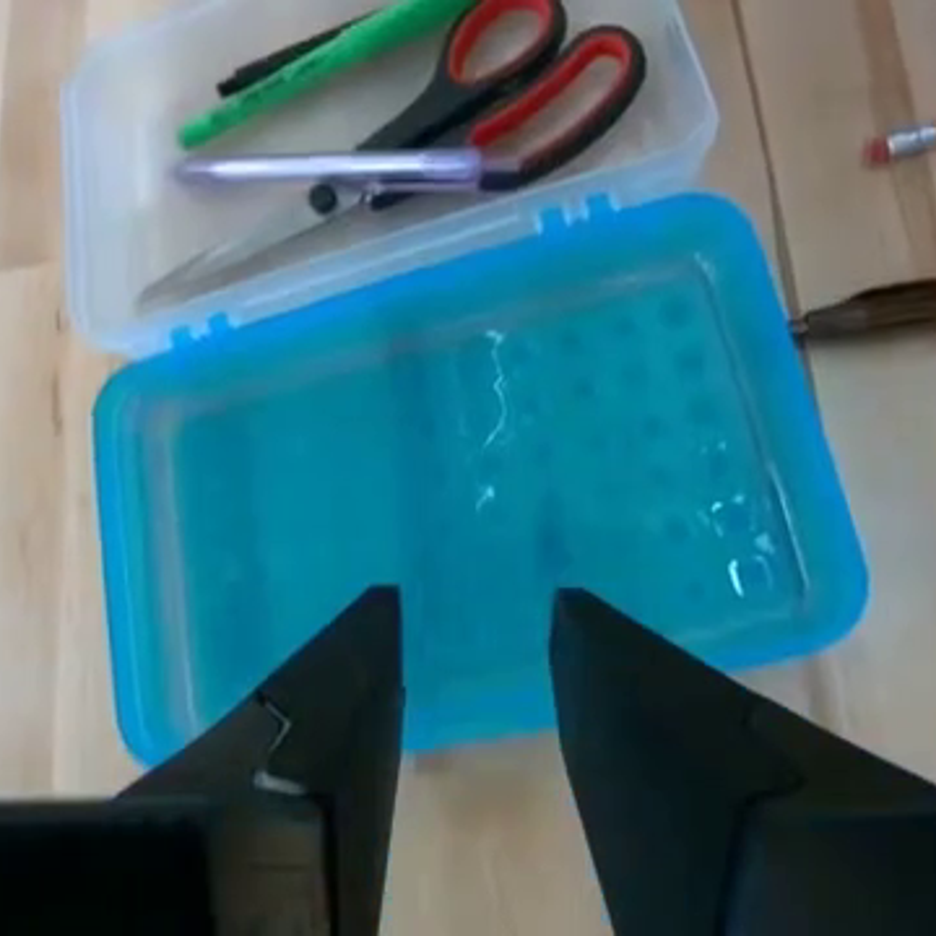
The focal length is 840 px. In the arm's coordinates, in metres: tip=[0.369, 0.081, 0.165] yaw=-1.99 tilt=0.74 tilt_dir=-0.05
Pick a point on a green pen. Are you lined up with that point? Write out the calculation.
Green pen: at (328, 53)
Spot straight below the gripper: (605, 704)
Gap right in the picture ≈ -0.079 m
Gap up in the picture ≈ 0.239 m
Picture right, in the arm's axes = (cos(yaw), sin(yaw)) = (cos(-1.99), sin(-1.99)) = (-0.407, -0.913)
Picture up, in the arm's axes = (-sin(yaw), cos(yaw)) = (0.913, -0.407)
Move = gap right × picture right + gap up × picture up = -0.079 × (-0.407, -0.913) + 0.239 × (0.913, -0.407) = (0.250, -0.025) m
Target = tip + move = (0.369, 0.081) + (0.250, -0.025) = (0.619, 0.056) m
Distance to move = √(0.250² + (-0.025)²) = 0.251 m
Lined up (within 0.02 m)? 0.251 ≥ 0.02, so no
